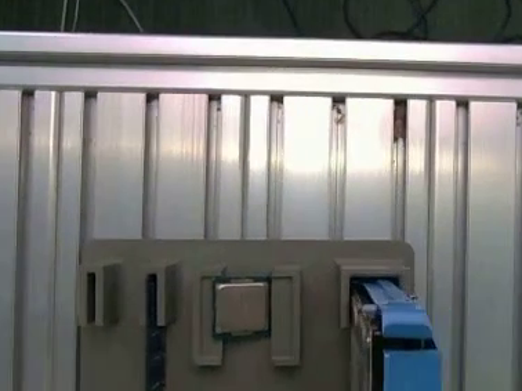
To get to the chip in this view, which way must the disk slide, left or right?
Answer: Left
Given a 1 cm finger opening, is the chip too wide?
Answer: Yep
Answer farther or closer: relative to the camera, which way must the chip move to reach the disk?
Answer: Closer
